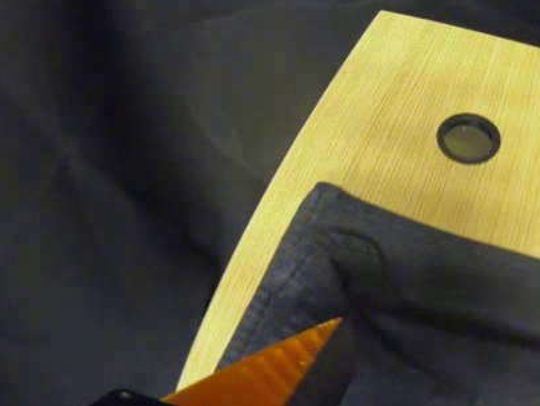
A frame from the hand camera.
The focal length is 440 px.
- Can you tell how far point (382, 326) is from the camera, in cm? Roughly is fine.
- 27 cm.
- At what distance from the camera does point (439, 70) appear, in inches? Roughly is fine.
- 14 in.
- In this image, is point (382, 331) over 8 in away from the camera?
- Yes.
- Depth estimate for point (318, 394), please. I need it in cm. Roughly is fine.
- 12 cm.
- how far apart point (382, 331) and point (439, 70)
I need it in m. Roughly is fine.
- 0.26 m.
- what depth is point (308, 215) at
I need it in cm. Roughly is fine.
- 31 cm.
